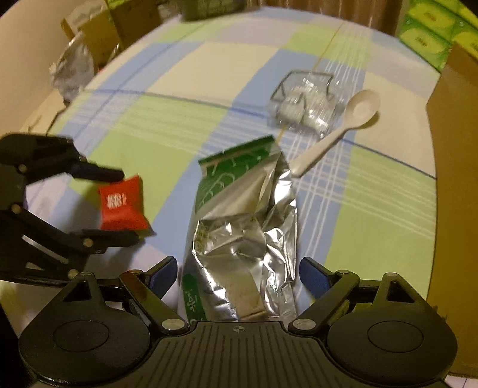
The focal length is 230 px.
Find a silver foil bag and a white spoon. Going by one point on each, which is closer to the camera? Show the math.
Silver foil bag: pixel (239, 263), depth ≈ 11.5 cm
White spoon: pixel (362, 106), depth ≈ 20.9 cm
Compare the depths: 11.5 < 20.9
Answer: silver foil bag
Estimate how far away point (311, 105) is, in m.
0.221
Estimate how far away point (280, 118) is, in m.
0.218
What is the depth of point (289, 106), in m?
0.224
